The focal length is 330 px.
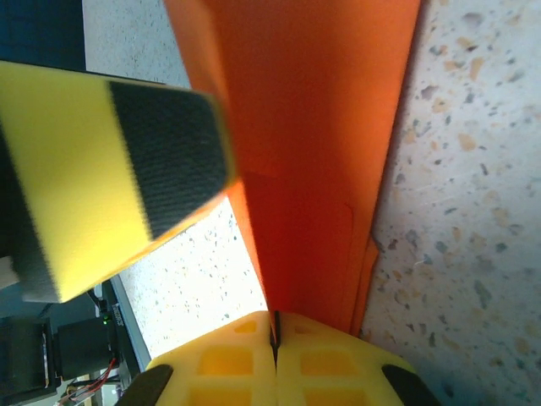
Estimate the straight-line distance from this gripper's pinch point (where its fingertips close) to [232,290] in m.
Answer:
0.047

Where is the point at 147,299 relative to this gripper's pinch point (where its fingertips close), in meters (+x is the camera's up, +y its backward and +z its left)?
(-0.044, -0.185, 0.106)

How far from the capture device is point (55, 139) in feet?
0.209

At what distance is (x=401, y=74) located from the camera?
0.205 feet

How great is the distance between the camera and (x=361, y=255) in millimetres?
74

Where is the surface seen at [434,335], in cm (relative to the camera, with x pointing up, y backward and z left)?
(-2.5, -6.3, -3.1)

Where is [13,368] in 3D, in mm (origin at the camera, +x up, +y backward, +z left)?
(-161, -327, 258)

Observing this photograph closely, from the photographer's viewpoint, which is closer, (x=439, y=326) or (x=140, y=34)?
(x=439, y=326)

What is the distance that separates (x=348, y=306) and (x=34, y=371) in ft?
1.303

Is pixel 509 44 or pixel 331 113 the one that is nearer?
pixel 509 44

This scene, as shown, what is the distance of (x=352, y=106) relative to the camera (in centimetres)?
6.8

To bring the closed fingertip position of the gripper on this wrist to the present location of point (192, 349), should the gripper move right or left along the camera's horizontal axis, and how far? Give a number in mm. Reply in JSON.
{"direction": "left", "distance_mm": 18}

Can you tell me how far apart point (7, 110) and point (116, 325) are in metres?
0.398

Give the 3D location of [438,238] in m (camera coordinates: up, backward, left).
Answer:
(-0.006, -0.061, -0.031)

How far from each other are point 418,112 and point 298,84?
2.5 centimetres

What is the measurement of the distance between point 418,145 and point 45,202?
0.077 meters

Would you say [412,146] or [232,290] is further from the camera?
[232,290]

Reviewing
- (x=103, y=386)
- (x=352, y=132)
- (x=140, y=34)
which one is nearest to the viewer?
(x=352, y=132)

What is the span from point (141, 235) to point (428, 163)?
2.18 inches

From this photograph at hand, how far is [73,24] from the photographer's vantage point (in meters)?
0.540

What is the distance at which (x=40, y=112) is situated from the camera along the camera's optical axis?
0.209 feet

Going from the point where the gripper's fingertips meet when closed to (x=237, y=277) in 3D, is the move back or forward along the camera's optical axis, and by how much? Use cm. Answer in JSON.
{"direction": "forward", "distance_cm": 3.9}

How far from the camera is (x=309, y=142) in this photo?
74mm

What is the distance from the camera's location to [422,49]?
6.0cm

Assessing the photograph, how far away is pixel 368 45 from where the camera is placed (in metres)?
0.064

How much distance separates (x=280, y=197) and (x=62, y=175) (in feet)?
0.152

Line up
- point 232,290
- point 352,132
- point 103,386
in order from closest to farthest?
point 352,132
point 232,290
point 103,386
